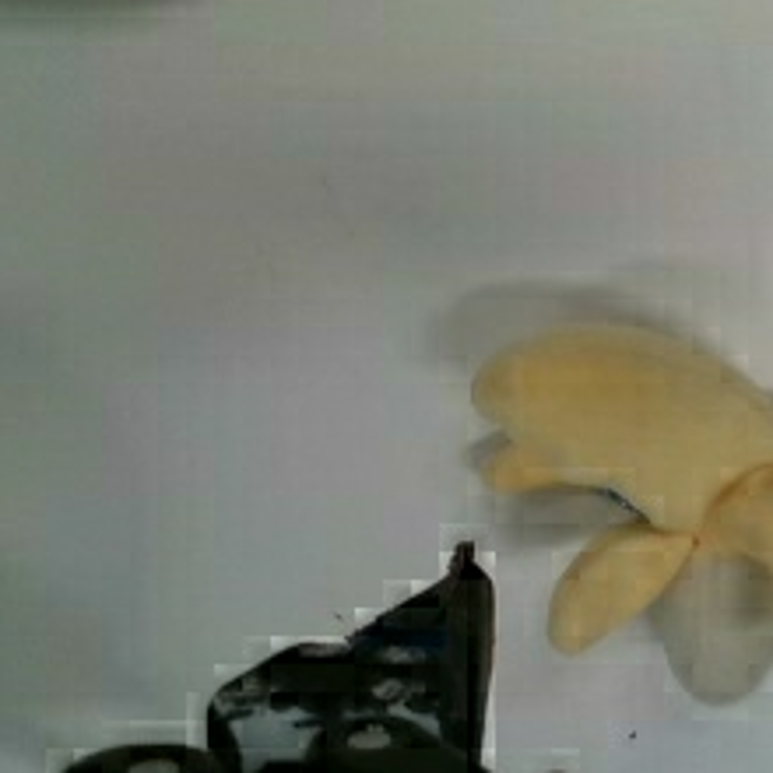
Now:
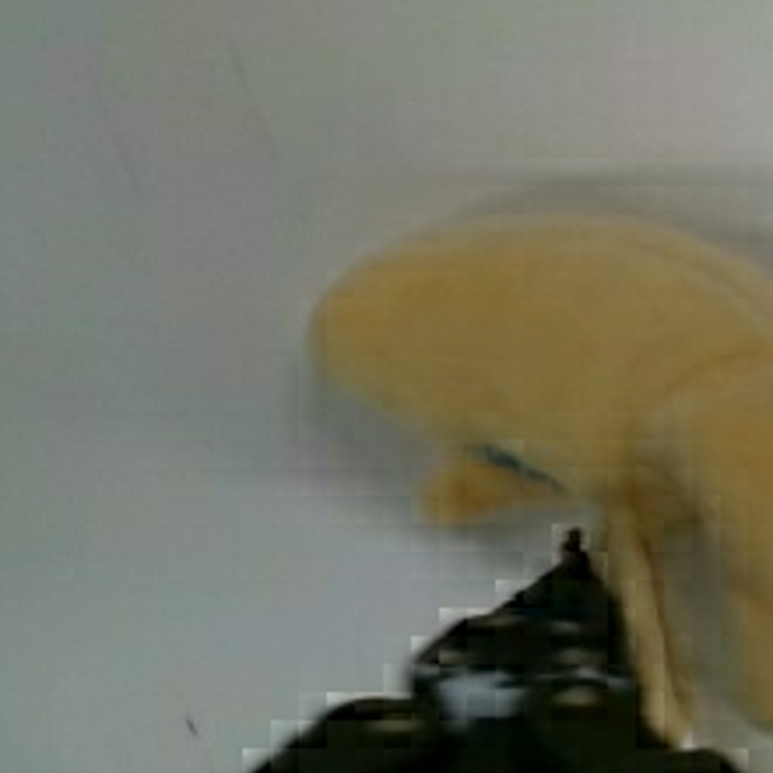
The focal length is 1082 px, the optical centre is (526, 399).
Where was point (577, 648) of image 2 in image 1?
on the gripper
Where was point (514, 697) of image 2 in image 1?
on the gripper
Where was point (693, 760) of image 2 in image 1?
on the gripper
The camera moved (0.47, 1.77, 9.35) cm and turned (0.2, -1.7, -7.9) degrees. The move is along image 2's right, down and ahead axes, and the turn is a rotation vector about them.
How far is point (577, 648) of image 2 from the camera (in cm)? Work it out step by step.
Match in image 1: it moves with the camera, so can't triangulate
Estimated depth ≈ 12.5 cm
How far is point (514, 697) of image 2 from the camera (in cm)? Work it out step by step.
Match in image 1: it moves with the camera, so can't triangulate
Estimated depth ≈ 11.3 cm
